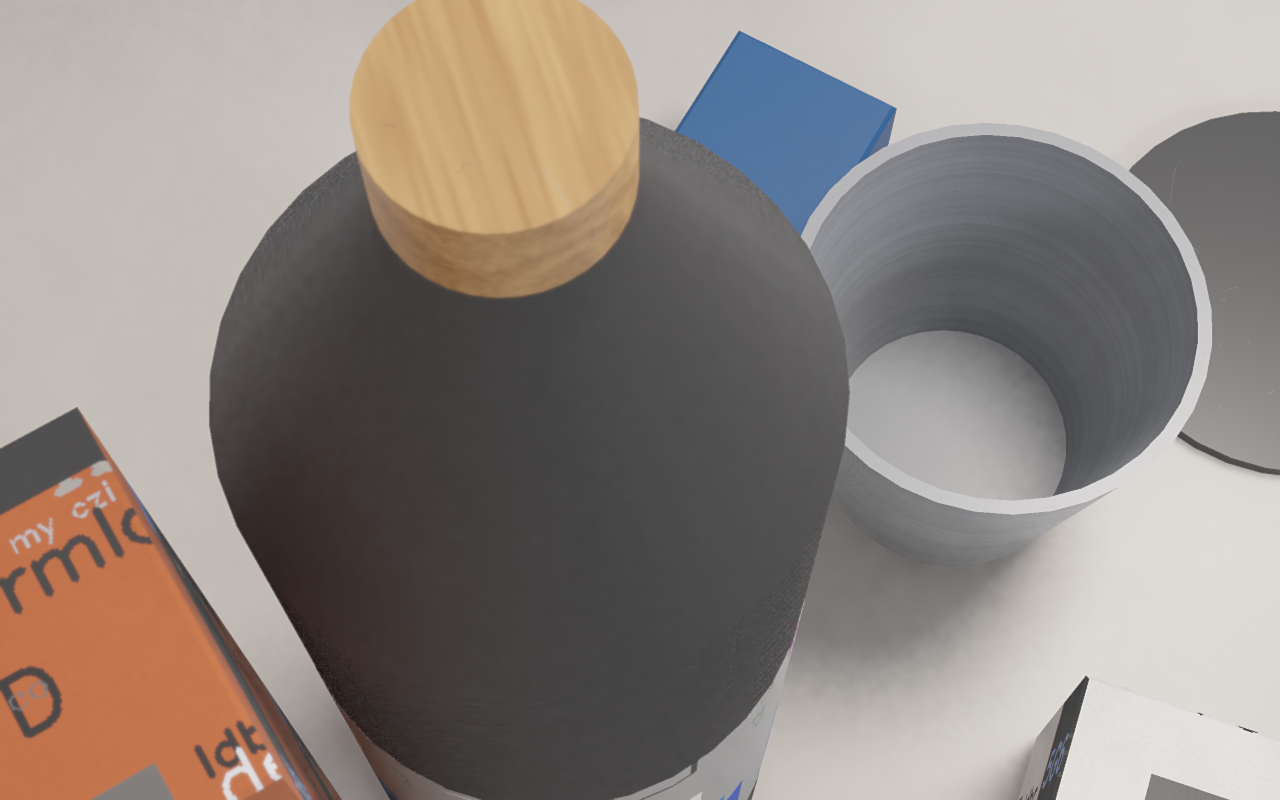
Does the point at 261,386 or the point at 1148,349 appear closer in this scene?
the point at 261,386

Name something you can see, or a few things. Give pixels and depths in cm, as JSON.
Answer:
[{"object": "bottle", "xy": [533, 422], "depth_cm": 25.0}]

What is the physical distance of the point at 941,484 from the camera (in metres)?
0.533

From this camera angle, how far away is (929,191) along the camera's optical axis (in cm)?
49.5

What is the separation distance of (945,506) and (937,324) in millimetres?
104

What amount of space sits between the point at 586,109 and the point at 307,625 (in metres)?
0.099

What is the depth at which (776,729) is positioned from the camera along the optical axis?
1.690ft

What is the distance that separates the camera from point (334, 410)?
0.859 feet

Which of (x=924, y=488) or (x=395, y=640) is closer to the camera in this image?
(x=395, y=640)

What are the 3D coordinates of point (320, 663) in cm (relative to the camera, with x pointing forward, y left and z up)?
(32.4, 4.8, -3.9)

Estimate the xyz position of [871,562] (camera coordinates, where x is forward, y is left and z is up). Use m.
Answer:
(0.530, -0.057, -0.040)

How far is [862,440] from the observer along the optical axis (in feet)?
1.763

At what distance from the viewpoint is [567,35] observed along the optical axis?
227 millimetres

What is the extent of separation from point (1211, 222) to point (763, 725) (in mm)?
233

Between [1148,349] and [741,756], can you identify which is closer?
[741,756]

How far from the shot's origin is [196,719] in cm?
23.8

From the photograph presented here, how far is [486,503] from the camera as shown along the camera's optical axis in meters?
0.259

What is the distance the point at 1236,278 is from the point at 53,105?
0.313 metres
